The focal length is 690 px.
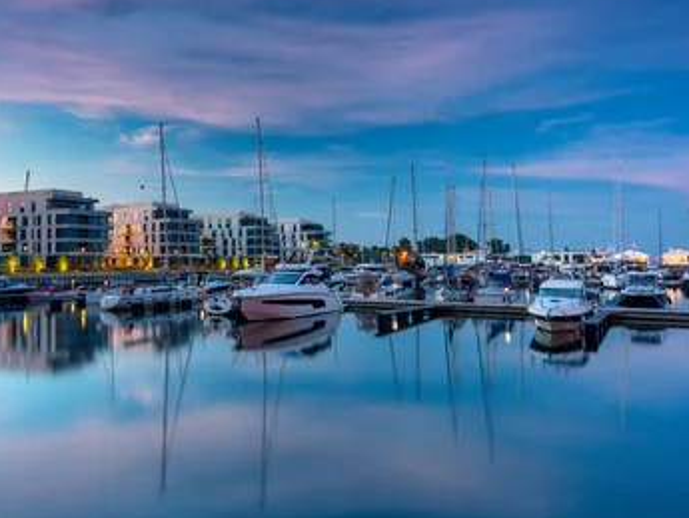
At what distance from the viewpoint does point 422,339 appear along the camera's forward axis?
41050 mm

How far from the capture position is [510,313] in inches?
1959

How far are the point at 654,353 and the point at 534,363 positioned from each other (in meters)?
7.24

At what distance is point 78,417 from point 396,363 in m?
15.4

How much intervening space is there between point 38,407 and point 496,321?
34057 mm

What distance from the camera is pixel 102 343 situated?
39.0 meters

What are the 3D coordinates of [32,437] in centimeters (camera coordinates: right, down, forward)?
(-876, 502, 1904)

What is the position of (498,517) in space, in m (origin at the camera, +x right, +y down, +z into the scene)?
(2.88, 4.87, 13.36)

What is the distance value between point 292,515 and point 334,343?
25.3 metres

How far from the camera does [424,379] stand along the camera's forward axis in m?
28.6

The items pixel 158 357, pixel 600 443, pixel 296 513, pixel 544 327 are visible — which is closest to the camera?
pixel 296 513

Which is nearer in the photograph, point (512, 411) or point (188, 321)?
point (512, 411)

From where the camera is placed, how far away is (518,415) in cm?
2229

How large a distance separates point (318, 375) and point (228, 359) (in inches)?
229

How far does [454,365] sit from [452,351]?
4298 millimetres

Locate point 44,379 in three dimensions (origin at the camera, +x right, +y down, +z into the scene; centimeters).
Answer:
(-1251, 503, 2822)

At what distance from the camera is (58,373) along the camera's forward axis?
29.5m

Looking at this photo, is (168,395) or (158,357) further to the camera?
(158,357)

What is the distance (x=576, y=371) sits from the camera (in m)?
30.2

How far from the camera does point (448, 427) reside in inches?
816

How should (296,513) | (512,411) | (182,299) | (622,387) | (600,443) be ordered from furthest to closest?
(182,299) → (622,387) → (512,411) → (600,443) → (296,513)

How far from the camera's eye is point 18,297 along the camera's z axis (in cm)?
6845

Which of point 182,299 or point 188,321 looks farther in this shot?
point 182,299
